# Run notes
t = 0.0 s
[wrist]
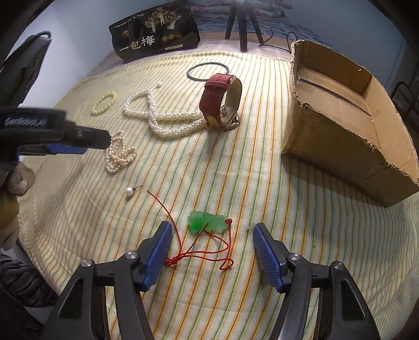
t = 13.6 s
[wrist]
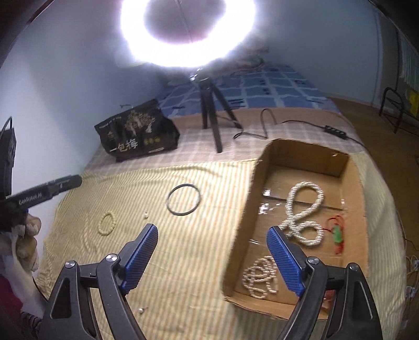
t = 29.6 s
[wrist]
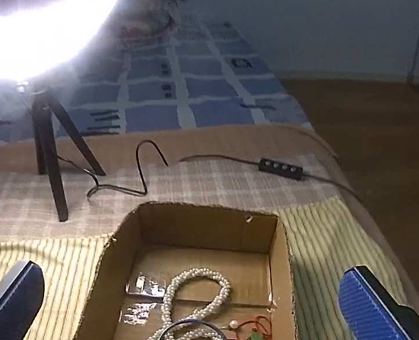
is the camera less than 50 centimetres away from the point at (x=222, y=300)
yes

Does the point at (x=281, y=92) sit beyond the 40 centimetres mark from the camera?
yes

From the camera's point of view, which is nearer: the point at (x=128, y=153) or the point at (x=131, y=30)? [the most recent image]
the point at (x=128, y=153)

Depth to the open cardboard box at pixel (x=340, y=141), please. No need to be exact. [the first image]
8 centimetres

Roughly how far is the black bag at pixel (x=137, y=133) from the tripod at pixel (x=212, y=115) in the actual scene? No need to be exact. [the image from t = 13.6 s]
21 centimetres

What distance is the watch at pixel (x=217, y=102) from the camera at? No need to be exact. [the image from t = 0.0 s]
13 centimetres

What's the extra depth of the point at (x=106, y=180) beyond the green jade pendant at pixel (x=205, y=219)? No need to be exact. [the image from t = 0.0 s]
3 centimetres

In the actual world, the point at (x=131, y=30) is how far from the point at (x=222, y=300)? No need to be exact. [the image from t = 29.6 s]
101 centimetres

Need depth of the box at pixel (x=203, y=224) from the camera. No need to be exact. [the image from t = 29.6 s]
40 centimetres

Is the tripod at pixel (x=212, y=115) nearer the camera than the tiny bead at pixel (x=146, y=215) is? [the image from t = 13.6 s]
no

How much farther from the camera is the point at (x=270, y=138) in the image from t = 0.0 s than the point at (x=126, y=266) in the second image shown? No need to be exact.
9 centimetres

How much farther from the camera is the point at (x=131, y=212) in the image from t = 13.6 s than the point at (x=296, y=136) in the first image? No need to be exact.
21 centimetres

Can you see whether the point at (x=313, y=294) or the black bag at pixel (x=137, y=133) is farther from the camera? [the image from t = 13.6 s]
the black bag at pixel (x=137, y=133)

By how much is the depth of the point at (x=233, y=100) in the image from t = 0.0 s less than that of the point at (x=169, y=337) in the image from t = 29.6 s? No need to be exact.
15 centimetres

